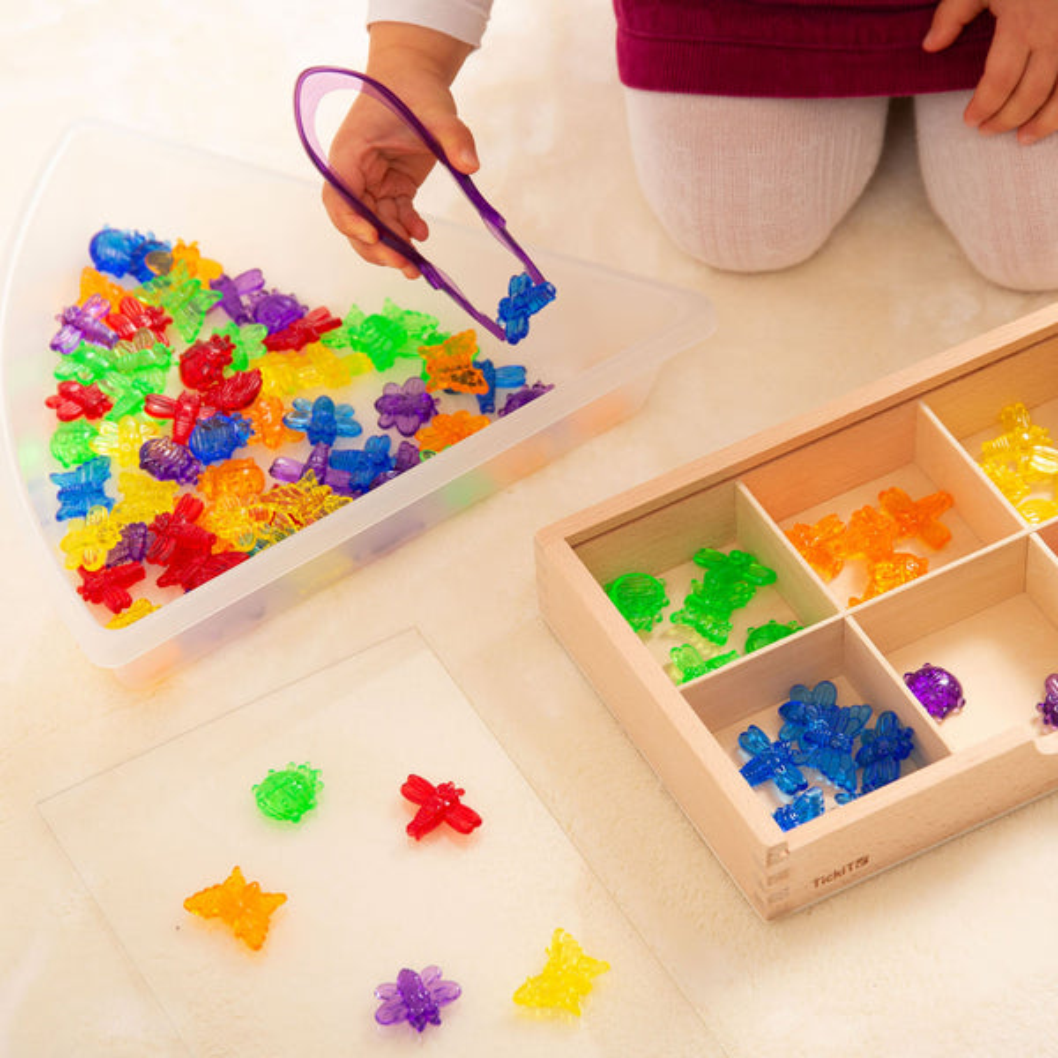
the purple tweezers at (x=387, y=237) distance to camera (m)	0.993
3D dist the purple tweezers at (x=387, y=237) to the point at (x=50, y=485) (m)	0.186
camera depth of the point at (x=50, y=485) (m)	1.046
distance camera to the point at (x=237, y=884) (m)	0.929
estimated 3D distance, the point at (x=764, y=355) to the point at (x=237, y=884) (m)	0.336
